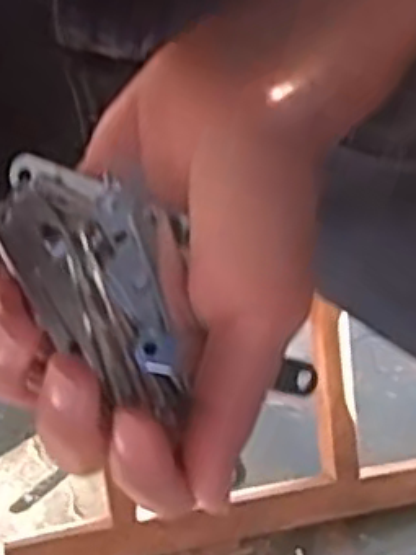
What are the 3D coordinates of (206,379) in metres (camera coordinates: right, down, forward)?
(0.000, 0.025, 0.230)

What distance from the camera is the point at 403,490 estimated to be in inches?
24.41

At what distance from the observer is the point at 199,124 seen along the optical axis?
23.7 cm

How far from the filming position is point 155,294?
238mm

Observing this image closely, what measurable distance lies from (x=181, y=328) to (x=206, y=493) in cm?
4.3

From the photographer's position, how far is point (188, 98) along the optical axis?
239 mm

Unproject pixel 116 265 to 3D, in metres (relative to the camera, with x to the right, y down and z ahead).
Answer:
(-0.022, -0.003, 0.234)

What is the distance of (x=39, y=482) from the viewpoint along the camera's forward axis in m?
0.633

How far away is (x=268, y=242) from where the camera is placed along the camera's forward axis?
0.746 feet

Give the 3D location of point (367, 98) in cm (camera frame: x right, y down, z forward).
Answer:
(4.3, -4.7, 25.4)

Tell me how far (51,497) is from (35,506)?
12 mm

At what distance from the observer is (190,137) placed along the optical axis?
238mm

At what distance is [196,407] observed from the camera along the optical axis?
23.0cm

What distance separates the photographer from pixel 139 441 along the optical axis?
216 mm
